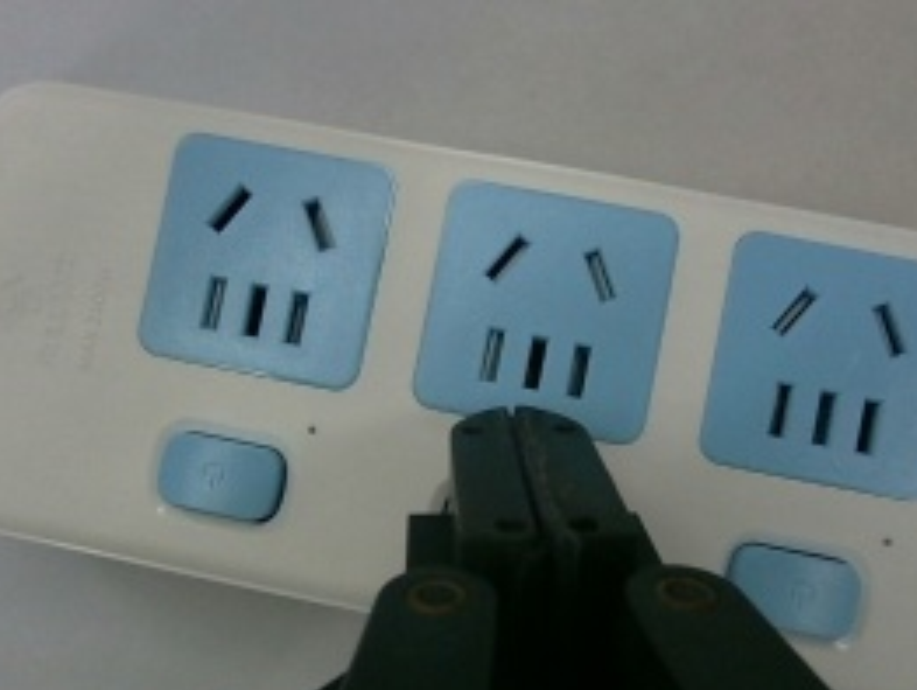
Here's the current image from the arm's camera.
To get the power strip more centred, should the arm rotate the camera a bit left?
yes
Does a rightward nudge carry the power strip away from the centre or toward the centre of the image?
toward the centre
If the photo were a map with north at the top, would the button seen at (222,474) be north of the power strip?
no
